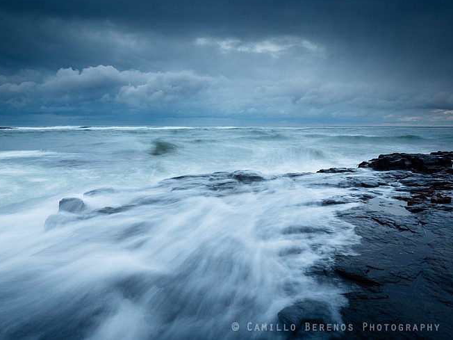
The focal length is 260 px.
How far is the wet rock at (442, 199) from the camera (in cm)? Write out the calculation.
Edge pixels: (430, 198), (451, 199)
True size ≈ 32.0 cm
Apparent size = √((451 - 430)² + (199 - 198)²) = 21 px
Distance = focal length · true size / apparent size = 260 · 32.0 / 21 = 396.2 cm
